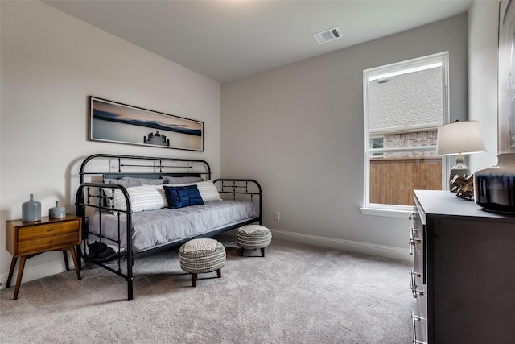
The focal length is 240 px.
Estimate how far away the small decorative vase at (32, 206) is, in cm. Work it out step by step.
Edges: (31, 193), (31, 221)
True span ~ 24.7 cm
Span in the image = 221 - 193 = 28 px
Depth = focal length * true span / span in the image = 240 * 24.7 / 28 = 211.7 cm
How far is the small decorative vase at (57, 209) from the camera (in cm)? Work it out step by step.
Edges: (57, 200), (57, 218)
True span ~ 17.3 cm
Span in the image = 218 - 200 = 18 px
Depth = focal length * true span / span in the image = 240 * 17.3 / 18 = 230.7 cm
